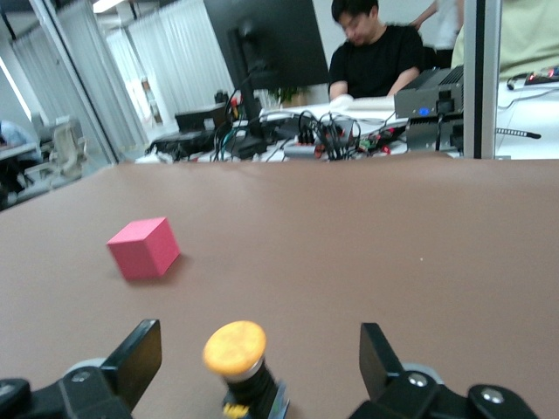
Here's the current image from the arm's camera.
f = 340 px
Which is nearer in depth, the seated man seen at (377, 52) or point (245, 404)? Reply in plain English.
Point (245, 404) is the nearer one.
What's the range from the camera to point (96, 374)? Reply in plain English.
Point (96, 374) sits about 10.8 centimeters away.
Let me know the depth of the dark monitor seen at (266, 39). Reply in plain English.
94.0 centimeters from the camera.
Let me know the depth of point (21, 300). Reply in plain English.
Somewhere near 47.4 centimeters.
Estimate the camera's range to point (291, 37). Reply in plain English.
Approximately 87.2 centimeters.
